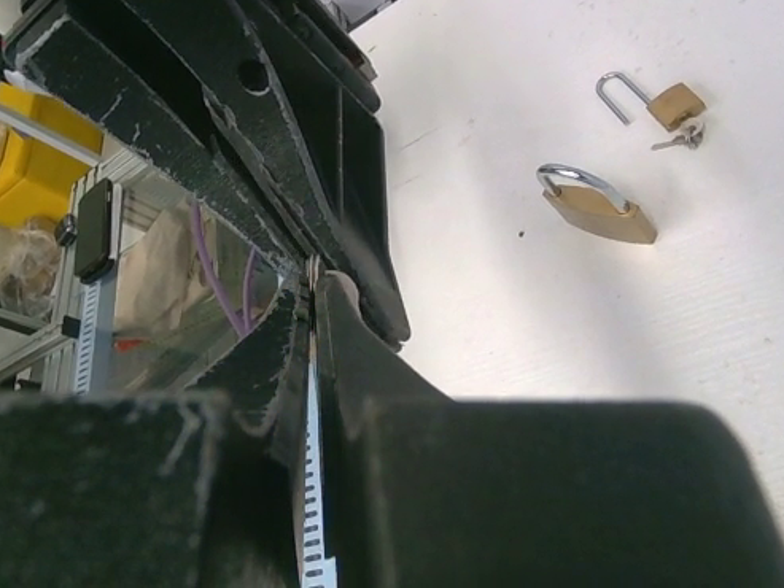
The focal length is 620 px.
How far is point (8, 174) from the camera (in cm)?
252.8
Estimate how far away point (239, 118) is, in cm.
15.8
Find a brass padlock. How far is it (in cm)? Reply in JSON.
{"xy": [592, 207], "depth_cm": 42.4}
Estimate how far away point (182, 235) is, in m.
1.105
